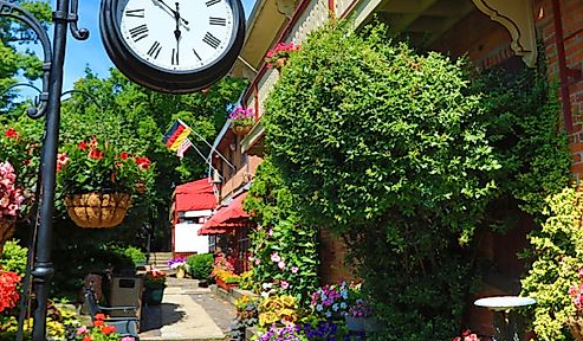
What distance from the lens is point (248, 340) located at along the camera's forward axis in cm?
1146

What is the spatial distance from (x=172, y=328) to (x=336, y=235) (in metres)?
7.69

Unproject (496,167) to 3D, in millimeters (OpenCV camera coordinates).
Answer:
(1885, -32, 5517)

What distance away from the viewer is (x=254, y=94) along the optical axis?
16083 millimetres

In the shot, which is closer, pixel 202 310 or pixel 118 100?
pixel 202 310

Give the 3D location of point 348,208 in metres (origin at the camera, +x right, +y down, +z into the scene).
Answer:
(0.56, 0.38, 5.97)

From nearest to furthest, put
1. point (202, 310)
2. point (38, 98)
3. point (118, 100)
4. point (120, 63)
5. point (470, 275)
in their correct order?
1. point (120, 63)
2. point (38, 98)
3. point (470, 275)
4. point (202, 310)
5. point (118, 100)

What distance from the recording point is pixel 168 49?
3153mm

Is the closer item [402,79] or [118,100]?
[402,79]

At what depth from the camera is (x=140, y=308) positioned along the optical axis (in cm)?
1389

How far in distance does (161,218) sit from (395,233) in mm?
38540

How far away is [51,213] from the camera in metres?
2.96

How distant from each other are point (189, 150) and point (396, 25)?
35.4 m

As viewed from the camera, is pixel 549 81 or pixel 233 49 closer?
pixel 233 49

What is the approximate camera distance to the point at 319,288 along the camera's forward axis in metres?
11.3

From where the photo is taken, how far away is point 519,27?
5809 mm

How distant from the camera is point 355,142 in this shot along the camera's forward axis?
18.9ft

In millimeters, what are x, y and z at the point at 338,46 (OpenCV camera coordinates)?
(480, -1257, 5992)

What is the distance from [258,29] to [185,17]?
624 inches

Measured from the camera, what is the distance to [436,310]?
22.6 feet

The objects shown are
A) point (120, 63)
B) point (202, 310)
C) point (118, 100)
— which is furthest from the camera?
point (118, 100)

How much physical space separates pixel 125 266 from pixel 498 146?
12144mm

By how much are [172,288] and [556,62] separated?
66.2 ft
